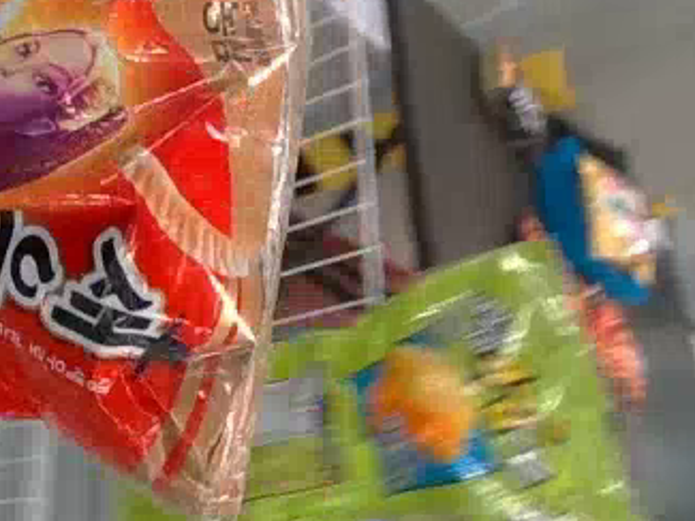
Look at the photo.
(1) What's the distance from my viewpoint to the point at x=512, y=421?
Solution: 0.34 metres
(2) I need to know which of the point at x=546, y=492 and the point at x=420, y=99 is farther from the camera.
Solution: The point at x=420, y=99
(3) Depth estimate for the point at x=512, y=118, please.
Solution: 1.52 metres
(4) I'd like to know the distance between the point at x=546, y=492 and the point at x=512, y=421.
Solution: 0.03 metres
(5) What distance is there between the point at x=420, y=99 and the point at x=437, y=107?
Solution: 0.04 metres
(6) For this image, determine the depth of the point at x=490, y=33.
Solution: 1.87 metres
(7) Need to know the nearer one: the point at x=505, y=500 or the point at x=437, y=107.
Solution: The point at x=505, y=500
